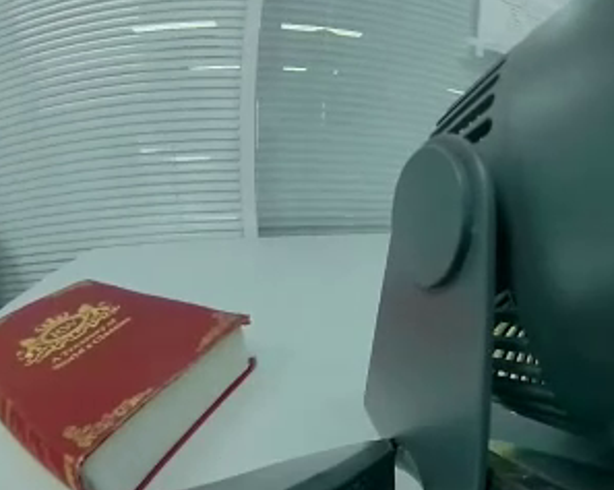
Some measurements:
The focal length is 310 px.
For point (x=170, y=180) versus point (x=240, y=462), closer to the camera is point (x=240, y=462).
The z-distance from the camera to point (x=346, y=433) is 196 mm.
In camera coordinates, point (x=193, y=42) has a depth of 674 mm.
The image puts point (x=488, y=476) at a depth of 58 mm.
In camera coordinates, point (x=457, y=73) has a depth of 713 mm.
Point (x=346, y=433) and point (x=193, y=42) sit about 801 mm from each other.
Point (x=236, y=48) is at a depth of 682 mm.
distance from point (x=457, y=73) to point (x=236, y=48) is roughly 533 mm
